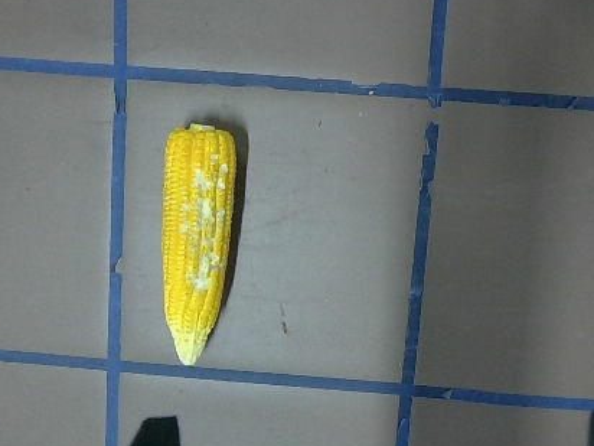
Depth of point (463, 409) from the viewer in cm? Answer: 54.5 cm
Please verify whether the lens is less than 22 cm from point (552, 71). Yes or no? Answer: No
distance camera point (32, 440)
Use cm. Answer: 58.2 cm
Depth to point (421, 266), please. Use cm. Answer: 52.2 cm
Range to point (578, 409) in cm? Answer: 53.7 cm
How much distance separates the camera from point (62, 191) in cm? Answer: 53.3 cm
